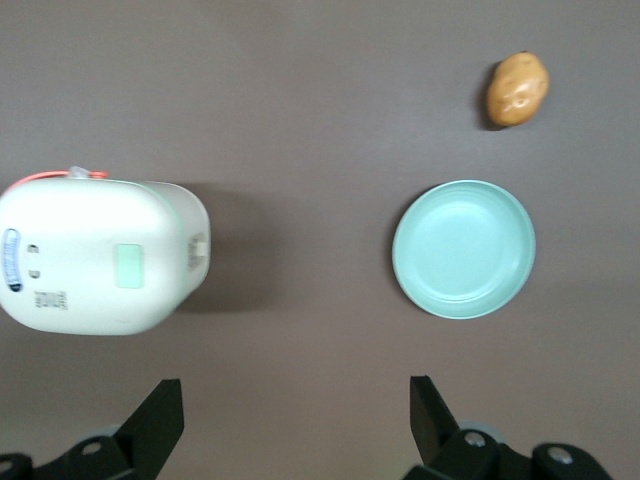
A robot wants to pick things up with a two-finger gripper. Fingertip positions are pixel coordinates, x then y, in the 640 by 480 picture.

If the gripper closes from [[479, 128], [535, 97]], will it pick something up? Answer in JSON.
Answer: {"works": false, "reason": "finger_hits_object"}

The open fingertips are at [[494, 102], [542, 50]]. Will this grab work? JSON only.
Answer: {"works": false, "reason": "finger_hits_object"}

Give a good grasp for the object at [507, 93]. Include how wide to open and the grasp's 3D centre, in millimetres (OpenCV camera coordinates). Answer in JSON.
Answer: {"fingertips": [[484, 80], [542, 104]], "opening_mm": 86, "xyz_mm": [250, -197, 507]}

